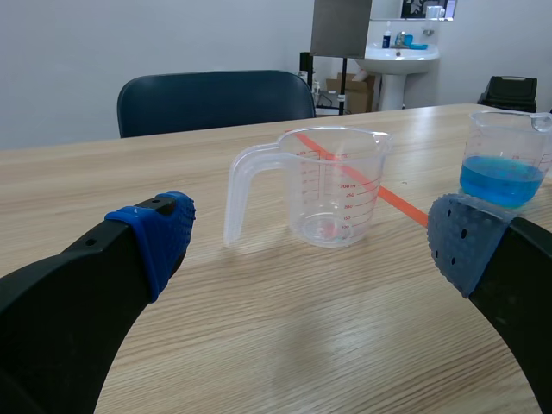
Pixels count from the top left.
Can you tell how far the point at column 426, row 384 is from the camera? -> In camera coordinates, the point at column 426, row 384 has a depth of 18.6 centimetres.
Need depth of the point at column 403, row 21 from the camera. -> Relative to the camera, the point at column 403, row 21 sits at a depth of 229.0 centimetres.
Depth to the point at column 435, row 26, please. -> The point at column 435, row 26 sits 221.3 centimetres from the camera.
Measure how far the point at column 47, row 244 and the point at column 403, row 21 are from each other. -> The estimated distance from the point at column 403, row 21 to the point at column 47, row 244 is 261.6 centimetres.
If you measured from the camera, how much farther would the point at column 400, row 200 be than the point at column 47, row 244? -> From the viewpoint, the point at column 400, row 200 is farther than the point at column 47, row 244 by approximately 7.8 centimetres.
